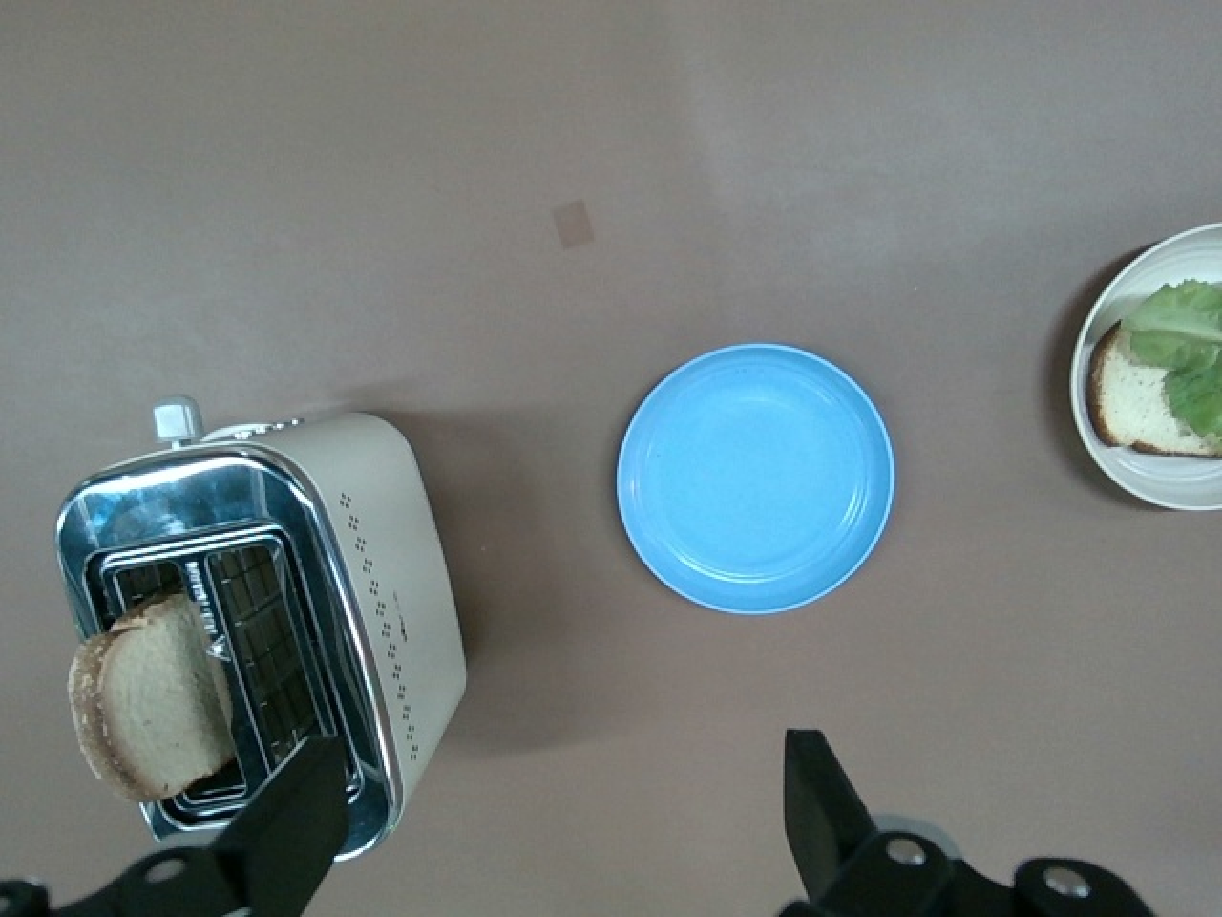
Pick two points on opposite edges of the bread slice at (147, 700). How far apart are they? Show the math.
True size ≈ 9.5 cm
Edges: (118, 622), (181, 790)
Size in pixels = √((181 - 118)² + (790 - 622)²) = 179 px
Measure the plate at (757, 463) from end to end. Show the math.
True size ≈ 19.8 cm
Edges: (617, 479), (892, 479)
Size in pixels = 892 - 617 = 275 px
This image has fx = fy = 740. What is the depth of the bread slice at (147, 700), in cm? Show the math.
Depth = focal length · true size / size in pixels = 740 · 9.5 / 179 = 39.3 cm
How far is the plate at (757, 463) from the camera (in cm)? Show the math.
Depth = focal length · true size / size in pixels = 740 · 19.8 / 275 = 53.3 cm
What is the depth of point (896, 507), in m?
0.555
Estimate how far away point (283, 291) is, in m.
0.541
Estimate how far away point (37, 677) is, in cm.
60.1
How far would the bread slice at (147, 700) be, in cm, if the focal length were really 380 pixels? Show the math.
Depth = focal length · true size / size in pixels = 380 · 9.5 / 179 = 20.2 cm
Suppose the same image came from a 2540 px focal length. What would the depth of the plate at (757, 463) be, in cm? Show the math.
Depth = focal length · true size / size in pixels = 2540 · 19.8 / 275 = 182.9 cm
